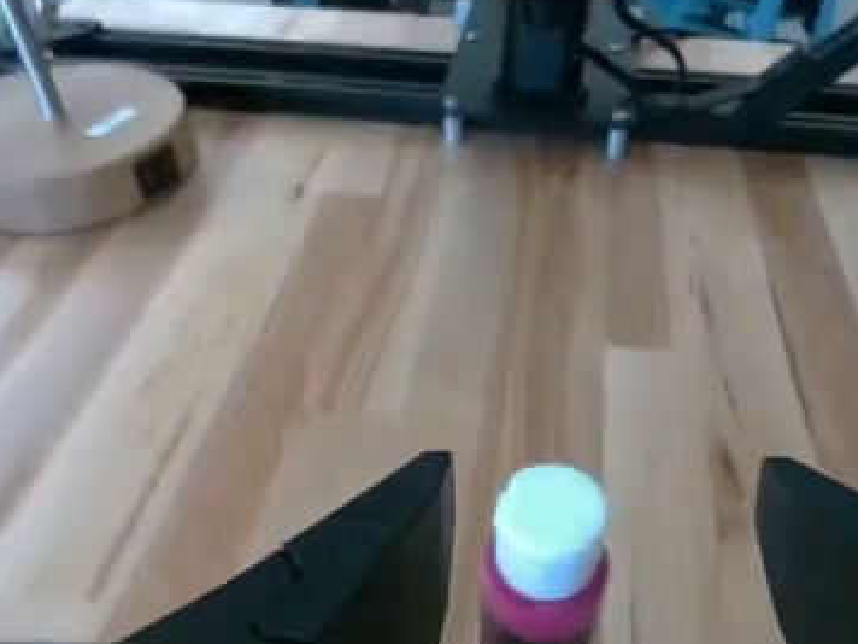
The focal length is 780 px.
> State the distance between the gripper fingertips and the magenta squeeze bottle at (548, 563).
7.8 cm
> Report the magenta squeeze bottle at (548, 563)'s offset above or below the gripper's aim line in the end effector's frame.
5.0 cm down
